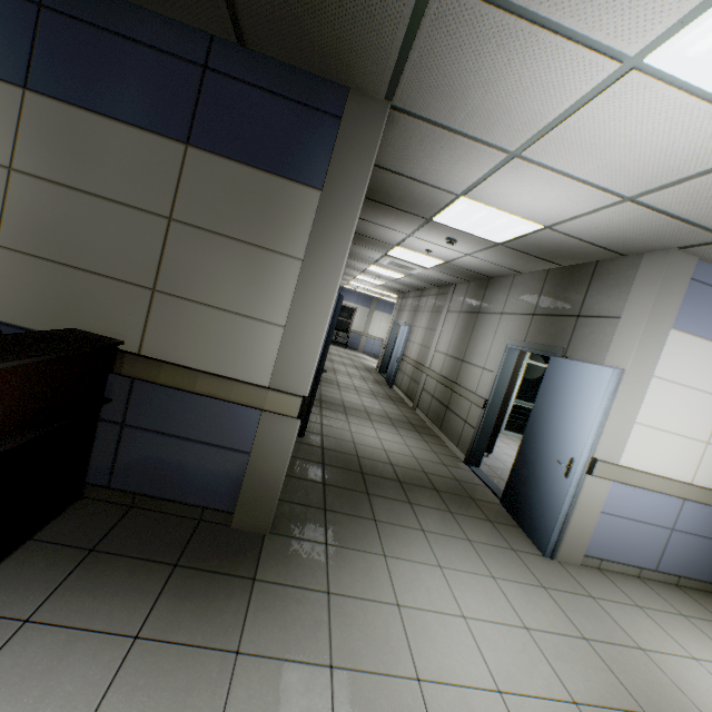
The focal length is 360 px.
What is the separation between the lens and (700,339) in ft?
11.7

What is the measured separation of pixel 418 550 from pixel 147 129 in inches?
151

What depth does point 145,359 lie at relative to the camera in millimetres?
2482

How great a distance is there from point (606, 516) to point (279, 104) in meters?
4.81

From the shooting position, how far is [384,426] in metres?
6.77

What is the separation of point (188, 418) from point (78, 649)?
52.4 inches

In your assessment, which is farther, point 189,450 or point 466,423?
point 466,423

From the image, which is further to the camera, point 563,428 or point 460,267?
point 460,267

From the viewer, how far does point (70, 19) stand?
7.29ft

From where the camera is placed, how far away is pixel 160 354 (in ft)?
8.36

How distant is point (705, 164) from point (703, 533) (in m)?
3.94

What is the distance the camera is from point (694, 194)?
8.07 ft

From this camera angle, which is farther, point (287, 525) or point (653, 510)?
point (653, 510)

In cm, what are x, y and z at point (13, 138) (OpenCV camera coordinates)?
(-218, -139, 227)

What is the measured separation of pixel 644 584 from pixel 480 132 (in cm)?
468

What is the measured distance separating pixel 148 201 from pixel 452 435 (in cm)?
597

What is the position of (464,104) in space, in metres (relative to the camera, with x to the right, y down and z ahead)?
(0.68, -1.59, 2.24)

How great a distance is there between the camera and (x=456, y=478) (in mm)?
5168

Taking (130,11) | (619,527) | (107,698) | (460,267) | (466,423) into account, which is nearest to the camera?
(107,698)

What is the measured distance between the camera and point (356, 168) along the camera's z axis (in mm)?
2492

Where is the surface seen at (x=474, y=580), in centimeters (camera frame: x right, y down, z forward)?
(99, 188, 298)

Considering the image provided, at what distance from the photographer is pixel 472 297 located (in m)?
7.55

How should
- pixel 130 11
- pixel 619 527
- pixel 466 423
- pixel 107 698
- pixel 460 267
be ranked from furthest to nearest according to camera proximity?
pixel 460 267
pixel 466 423
pixel 619 527
pixel 130 11
pixel 107 698
